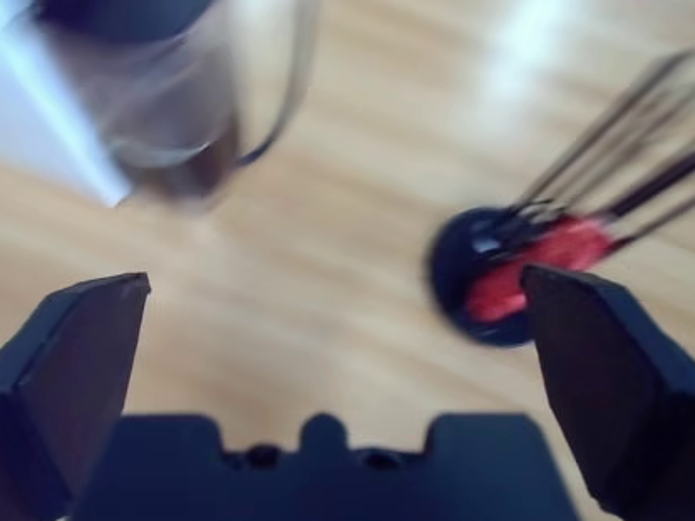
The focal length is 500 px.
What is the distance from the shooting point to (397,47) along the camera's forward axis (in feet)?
1.447

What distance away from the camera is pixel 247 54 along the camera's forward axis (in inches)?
16.53

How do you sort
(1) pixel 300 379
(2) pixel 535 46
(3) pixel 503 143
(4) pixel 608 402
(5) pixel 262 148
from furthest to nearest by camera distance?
(2) pixel 535 46, (3) pixel 503 143, (5) pixel 262 148, (1) pixel 300 379, (4) pixel 608 402

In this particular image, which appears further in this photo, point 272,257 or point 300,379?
point 272,257

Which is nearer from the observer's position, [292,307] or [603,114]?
[292,307]

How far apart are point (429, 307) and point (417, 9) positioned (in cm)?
26.8

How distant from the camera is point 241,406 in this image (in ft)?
1.082

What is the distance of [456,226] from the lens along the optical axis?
1.265 ft

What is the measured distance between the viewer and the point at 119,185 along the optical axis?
34.7cm

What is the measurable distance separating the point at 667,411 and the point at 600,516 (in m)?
0.326

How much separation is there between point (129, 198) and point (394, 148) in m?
0.208

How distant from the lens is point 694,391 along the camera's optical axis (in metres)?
0.076

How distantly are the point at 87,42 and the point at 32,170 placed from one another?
20.0cm

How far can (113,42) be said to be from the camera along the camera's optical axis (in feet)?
0.695

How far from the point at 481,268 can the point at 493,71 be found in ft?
0.623

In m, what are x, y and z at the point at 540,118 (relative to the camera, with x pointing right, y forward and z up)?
(0.161, 0.436, 0.118)

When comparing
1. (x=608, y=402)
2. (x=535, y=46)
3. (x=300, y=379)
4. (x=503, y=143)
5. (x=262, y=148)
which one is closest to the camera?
(x=608, y=402)

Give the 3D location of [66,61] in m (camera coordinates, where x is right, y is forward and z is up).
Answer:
(-0.127, 0.225, 0.090)

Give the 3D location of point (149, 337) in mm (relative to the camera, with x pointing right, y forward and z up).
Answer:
(-137, 337, -53)

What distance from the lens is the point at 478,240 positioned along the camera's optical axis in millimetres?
380

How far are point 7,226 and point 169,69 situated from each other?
0.692 feet

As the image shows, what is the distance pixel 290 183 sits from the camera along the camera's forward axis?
1.273 ft

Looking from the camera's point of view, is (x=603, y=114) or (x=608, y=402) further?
(x=603, y=114)
